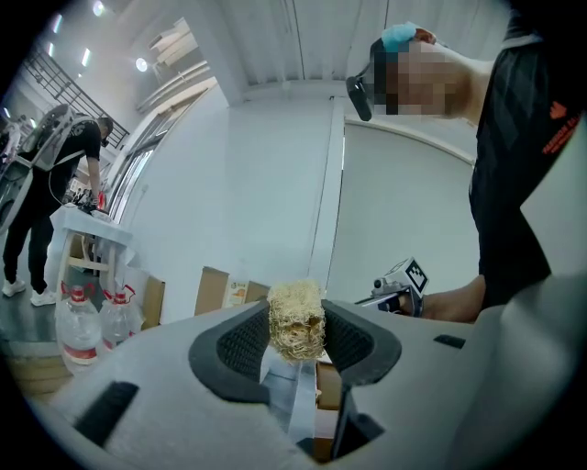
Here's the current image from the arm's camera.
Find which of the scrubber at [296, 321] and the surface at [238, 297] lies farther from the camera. The surface at [238, 297], by depth.
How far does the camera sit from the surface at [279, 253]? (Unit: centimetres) Its depth is about 72.3 centimetres.
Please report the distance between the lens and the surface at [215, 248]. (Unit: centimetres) Depth: 78.7 centimetres.
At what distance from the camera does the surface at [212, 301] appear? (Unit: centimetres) Roughly 67.8 centimetres.
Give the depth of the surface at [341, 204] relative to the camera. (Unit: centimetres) Roughly 96.0 centimetres from the viewpoint.
